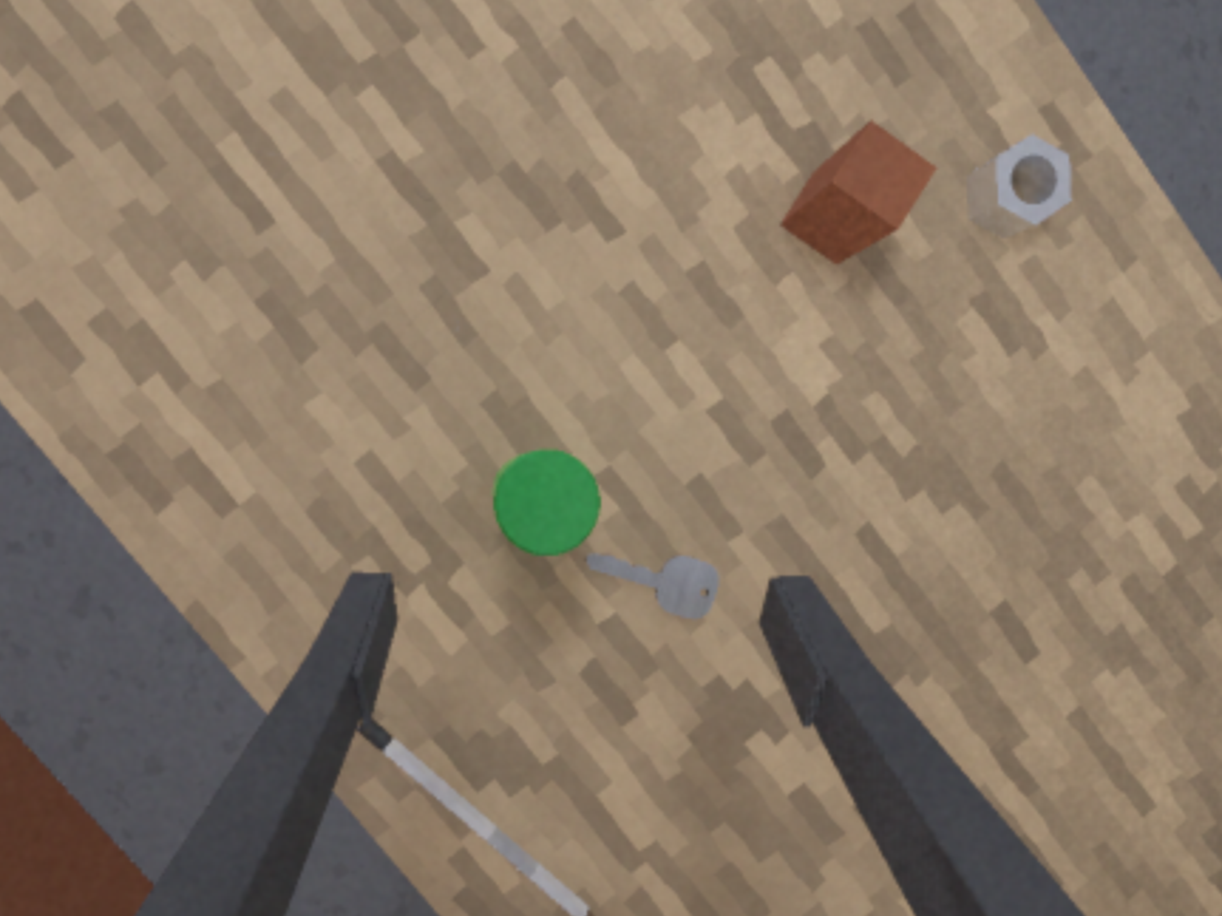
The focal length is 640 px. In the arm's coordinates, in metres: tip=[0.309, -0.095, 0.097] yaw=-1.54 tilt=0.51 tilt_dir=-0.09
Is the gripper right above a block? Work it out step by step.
Block: pixel (857, 194)
Going straight down, the gripper lands at: (535, 531)
Error right in the image: about 0.113 m
Error up in the image: about 0.129 m
Image right, in the arm's axes = (cos(yaw), sin(yaw)) = (cos(-1.54), sin(-1.54)) = (0.031, -1.000)
Image up, in the arm's axes = (-sin(yaw), cos(yaw)) = (1.000, 0.031)
Move = error right * image right + error up * image up = 0.113 * (0.031, -1.000) + 0.129 * (1.000, 0.031) = (0.133, -0.109) m
New position = tip + move = (0.309, -0.095) + (0.133, -0.109) = (0.442, -0.204) m
Length of the move = sqrt(0.133^2 + (-0.109)^2) = 0.172 m
Lined up (within 0.02 m)? 0.172 >= 0.02, so no
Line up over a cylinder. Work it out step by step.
Cylinder: pixel (545, 503)
Going straight down, the gripper lands at: (535, 531)
Error right in the image: about -0.003 m
Error up in the image: about 0.017 m
Image right, in the arm's axes = (cos(yaw), sin(yaw)) = (cos(-1.54), sin(-1.54)) = (0.031, -1.000)
Image up, in the arm's axes = (-sin(yaw), cos(yaw)) = (1.000, 0.031)
Move = error right * image right + error up * image up = -0.003 * (0.031, -1.000) + 0.017 * (1.000, 0.031) = (0.017, 0.004) m
New position = tip + move = (0.309, -0.095) + (0.017, 0.004) = (0.326, -0.091) m
Length of the move = sqrt(0.017^2 + 0.004^2) = 0.017 m
Lined up before moving (within 0.02 m)? 0.017 < 0.02, so yes
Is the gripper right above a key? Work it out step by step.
Key: pixel (670, 582)
Going straight down, the gripper lands at: (535, 531)
Error right in the image: about 0.057 m
Error up in the image: about -0.021 m
Image right, in the arm's axes = (cos(yaw), sin(yaw)) = (cos(-1.54), sin(-1.54)) = (0.031, -1.000)
Image up, in the arm's axes = (-sin(yaw), cos(yaw)) = (1.000, 0.031)
Move = error right * image right + error up * image up = 0.057 * (0.031, -1.000) + (-0.021) * (1.000, 0.031) = (-0.019, -0.058) m
New position = tip + move = (0.309, -0.095) + (-0.019, -0.058) = (0.290, -0.153) m
Length of the move = sqrt((-0.019)^2 + (-0.058)^2) = 0.061 m
Lined up (within 0.02 m)? 0.061 >= 0.02, so no
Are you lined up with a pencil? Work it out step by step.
Pencil: pixel (477, 823)
Going straight down, the gripper lands at: (535, 531)
Error right in the image: about -0.024 m
Error up in the image: about -0.121 m
Image right, in the arm's axes = (cos(yaw), sin(yaw)) = (cos(-1.54), sin(-1.54)) = (0.031, -1.000)
Image up, in the arm's axes = (-sin(yaw), cos(yaw)) = (1.000, 0.031)
Move = error right * image right + error up * image up = -0.024 * (0.031, -1.000) + (-0.121) * (1.000, 0.031) = (-0.122, 0.020) m
New position = tip + move = (0.309, -0.095) + (-0.122, 0.020) = (0.187, -0.075) m
Length of the move = sqrt((-0.122)^2 + 0.020^2) = 0.124 m
Lined up (within 0.02 m)? 0.124 >= 0.02, so no
